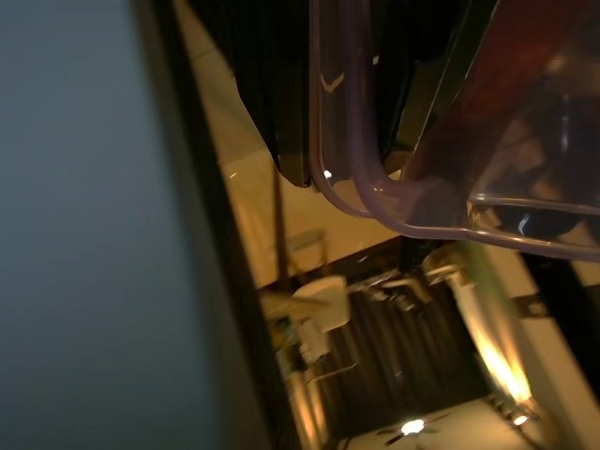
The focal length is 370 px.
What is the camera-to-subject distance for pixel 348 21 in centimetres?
7.7

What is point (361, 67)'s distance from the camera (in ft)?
0.254

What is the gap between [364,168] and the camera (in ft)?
0.275

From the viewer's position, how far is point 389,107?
7.2 cm

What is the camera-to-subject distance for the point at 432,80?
0.068m

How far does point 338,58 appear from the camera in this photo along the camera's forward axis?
76 millimetres

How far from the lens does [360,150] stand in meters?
0.080

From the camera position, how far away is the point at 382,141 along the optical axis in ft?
0.250
